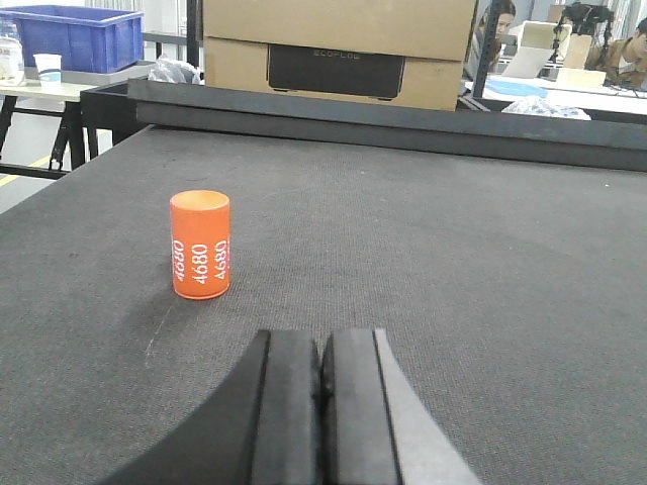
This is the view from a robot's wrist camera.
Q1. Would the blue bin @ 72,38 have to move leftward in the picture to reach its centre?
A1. no

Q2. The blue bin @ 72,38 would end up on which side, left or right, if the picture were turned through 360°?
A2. left

